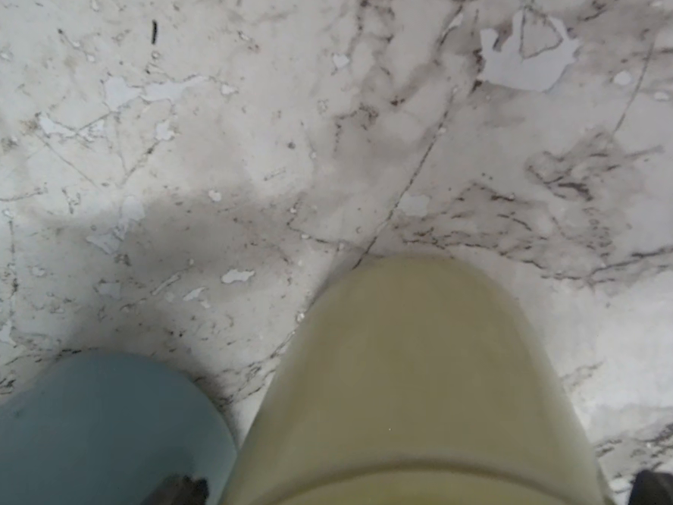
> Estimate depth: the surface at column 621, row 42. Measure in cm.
12
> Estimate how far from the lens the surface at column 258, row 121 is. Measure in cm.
14
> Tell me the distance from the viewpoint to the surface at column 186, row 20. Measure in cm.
14
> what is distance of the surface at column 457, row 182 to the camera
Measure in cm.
14
